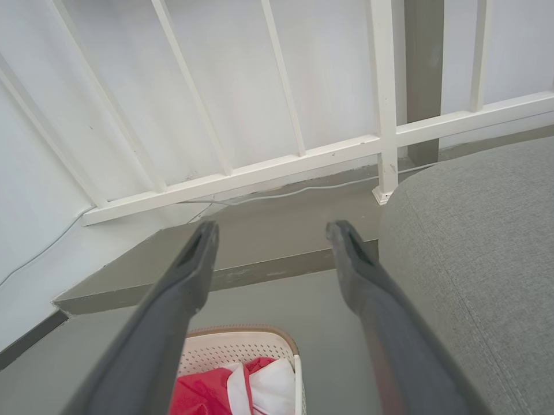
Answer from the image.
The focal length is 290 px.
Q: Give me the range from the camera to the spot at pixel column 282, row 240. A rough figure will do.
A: 771 millimetres
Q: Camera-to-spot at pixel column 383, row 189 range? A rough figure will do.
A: 773 millimetres
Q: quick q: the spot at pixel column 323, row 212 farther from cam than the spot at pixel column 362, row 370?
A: yes
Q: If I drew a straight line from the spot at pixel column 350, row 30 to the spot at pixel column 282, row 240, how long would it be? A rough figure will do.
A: 554 millimetres
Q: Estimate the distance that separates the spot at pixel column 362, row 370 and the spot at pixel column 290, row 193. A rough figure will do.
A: 506 millimetres
